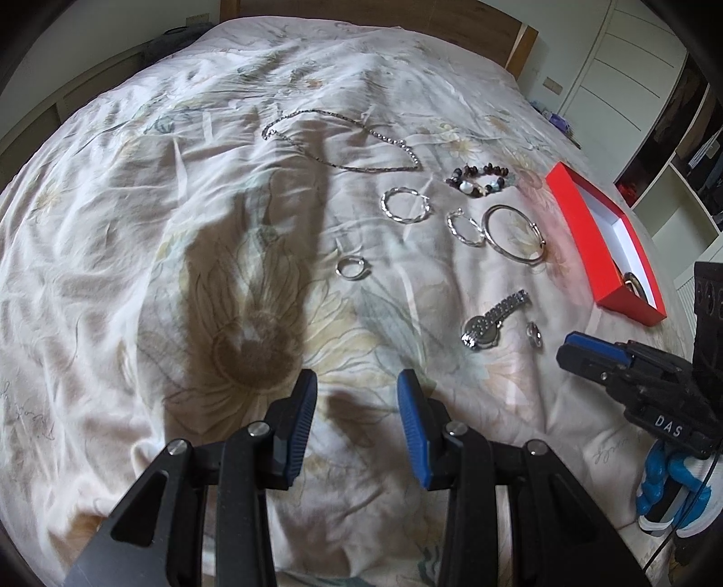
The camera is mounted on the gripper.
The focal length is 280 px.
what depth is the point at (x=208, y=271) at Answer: 13.3 centimetres
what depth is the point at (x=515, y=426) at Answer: 13.3 centimetres
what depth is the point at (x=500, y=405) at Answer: 14.0 centimetres
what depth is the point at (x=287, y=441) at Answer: 7.4 centimetres
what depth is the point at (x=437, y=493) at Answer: 11.7 centimetres
